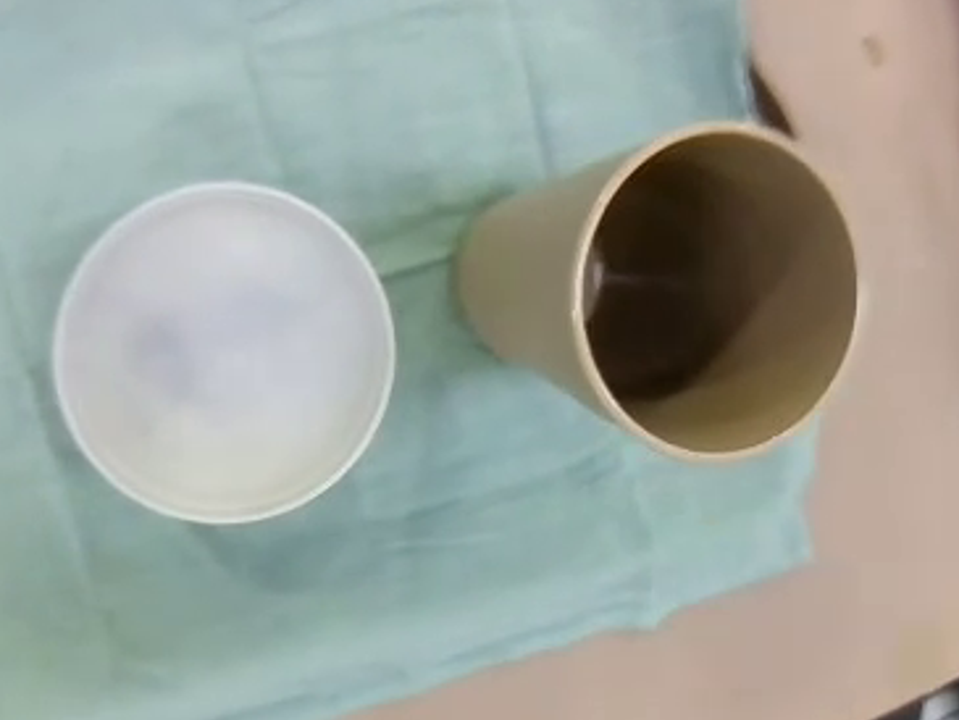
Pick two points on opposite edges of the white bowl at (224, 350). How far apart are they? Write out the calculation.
Physical size ≈ 12.8 cm
Edge pixels: (103, 476), (346, 232)
Size in the image = √((346 - 103)² + (476 - 232)²) = 344 px
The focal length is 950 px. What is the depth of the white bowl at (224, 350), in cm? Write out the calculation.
Distance = focal length × physical size / size in the image = 950 × 12.8 / 344 = 35.3 cm
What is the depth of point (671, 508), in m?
0.451
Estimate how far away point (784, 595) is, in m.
0.514
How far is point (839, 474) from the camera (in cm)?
50.7
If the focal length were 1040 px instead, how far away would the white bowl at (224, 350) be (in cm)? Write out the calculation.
Distance = focal length × physical size / size in the image = 1040 × 12.8 / 344 = 38.7 cm
